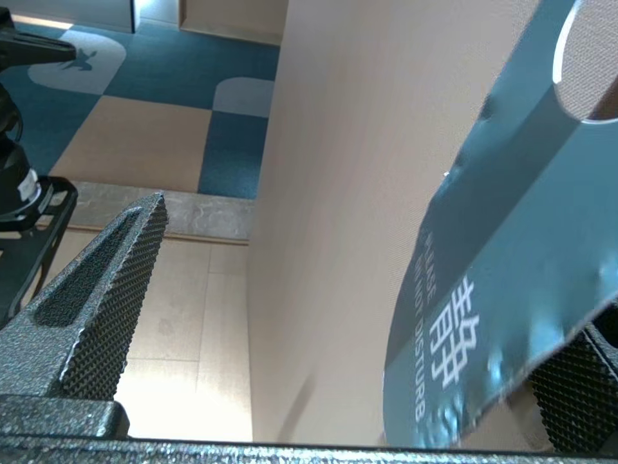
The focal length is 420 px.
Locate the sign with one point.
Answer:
[523, 258]

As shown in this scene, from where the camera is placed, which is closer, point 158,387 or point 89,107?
point 158,387

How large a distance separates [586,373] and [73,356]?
0.305 ft

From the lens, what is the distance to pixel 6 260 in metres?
0.478

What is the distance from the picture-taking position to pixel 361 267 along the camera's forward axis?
0.336m

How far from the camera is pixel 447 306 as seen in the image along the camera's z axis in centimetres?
13.7

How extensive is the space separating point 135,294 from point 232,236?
1.424 metres

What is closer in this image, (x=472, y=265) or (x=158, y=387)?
(x=472, y=265)

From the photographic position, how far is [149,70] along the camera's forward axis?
252.7 cm

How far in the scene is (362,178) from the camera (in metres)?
0.348

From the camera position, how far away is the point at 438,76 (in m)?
0.239

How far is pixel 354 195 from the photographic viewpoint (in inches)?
14.30

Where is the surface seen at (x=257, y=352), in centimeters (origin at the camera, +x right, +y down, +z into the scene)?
(-11.9, 27.5, 93.3)

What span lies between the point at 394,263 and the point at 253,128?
198.6 centimetres

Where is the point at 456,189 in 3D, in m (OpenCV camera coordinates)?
(0.050, -0.015, 0.143)

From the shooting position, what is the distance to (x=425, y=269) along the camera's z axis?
0.157m

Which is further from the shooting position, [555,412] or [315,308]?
[315,308]
